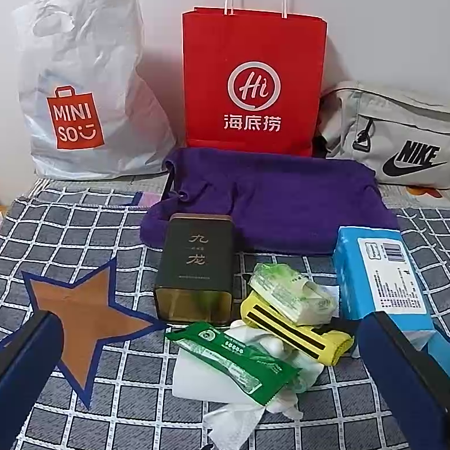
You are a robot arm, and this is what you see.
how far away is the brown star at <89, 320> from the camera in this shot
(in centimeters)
~36.9 centimeters
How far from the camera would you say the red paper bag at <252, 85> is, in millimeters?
~540 millimeters
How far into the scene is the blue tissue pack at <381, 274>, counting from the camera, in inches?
~14.1 inches
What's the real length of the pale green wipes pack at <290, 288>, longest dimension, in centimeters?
~8.6 centimeters
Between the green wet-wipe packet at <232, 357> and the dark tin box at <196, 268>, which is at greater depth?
The dark tin box
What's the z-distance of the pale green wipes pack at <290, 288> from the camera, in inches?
~12.0 inches
